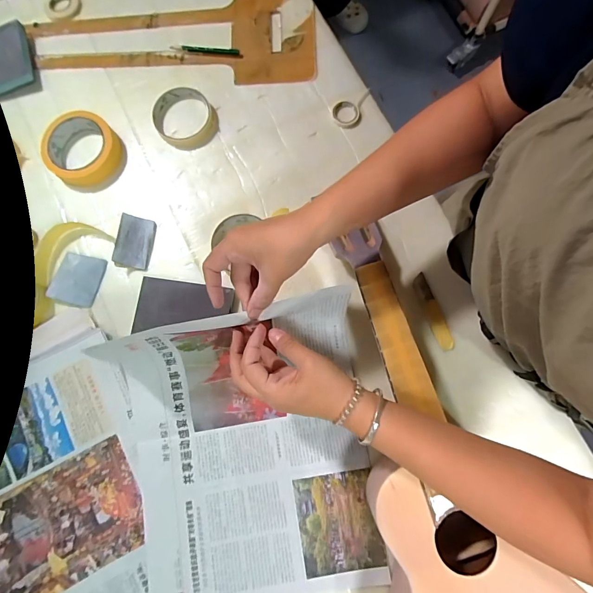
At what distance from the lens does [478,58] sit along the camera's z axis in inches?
48.72

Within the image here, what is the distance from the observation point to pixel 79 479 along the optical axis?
0.418 m

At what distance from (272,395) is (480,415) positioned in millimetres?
272

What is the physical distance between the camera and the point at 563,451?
0.420 metres

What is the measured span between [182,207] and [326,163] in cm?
21.0

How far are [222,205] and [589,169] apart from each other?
15.89 inches

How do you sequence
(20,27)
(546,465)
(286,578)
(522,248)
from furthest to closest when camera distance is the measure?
(20,27), (286,578), (546,465), (522,248)

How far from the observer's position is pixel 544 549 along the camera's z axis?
25.7 cm

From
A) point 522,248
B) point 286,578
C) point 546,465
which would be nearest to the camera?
point 522,248

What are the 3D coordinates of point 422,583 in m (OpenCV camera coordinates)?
(0.117, 0.267, 0.332)

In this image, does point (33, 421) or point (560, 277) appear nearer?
point (560, 277)

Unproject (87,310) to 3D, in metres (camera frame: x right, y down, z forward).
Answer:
(-0.276, 0.018, 0.472)

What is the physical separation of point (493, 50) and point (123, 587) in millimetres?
1676

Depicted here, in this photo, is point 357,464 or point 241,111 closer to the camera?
point 357,464

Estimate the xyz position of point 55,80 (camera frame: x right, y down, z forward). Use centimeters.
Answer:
(-35.9, -32.3, 53.2)

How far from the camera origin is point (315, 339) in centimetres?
43.9

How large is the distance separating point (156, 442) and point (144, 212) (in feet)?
1.002

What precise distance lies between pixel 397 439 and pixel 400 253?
257mm

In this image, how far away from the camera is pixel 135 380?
43.9 centimetres

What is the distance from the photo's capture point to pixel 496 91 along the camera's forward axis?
11.30 inches

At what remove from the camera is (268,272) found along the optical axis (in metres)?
0.322

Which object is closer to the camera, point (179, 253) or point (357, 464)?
point (357, 464)

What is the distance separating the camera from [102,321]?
46.6cm
